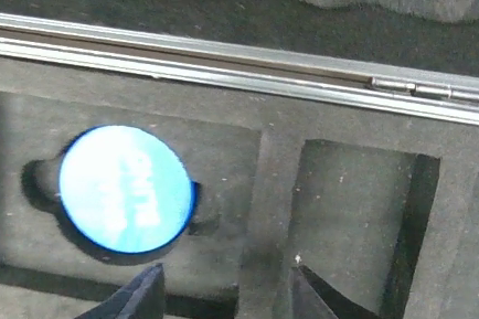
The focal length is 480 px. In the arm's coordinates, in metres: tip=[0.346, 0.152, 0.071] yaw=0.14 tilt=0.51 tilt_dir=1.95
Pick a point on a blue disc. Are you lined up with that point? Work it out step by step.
Blue disc: pixel (124, 180)
Going straight down, the gripper lands at: (234, 244)
Error right in the picture ≈ -0.037 m
Error up in the picture ≈ 0.022 m
Picture right, in the arm's axes = (cos(yaw), sin(yaw)) = (cos(0.14), sin(0.14)) = (0.990, 0.140)
Picture up, in the arm's axes = (-sin(yaw), cos(yaw)) = (-0.140, 0.990)
Move = error right × picture right + error up × picture up = -0.037 × (0.990, 0.140) + 0.022 × (-0.140, 0.990) = (-0.040, 0.017) m
New position = tip + move = (0.346, 0.152) + (-0.040, 0.017) = (0.306, 0.169) m
Length of the move = √((-0.040)² + 0.017²) = 0.043 m
Lined up (within 0.02 m)? 0.043 ≥ 0.02, so no
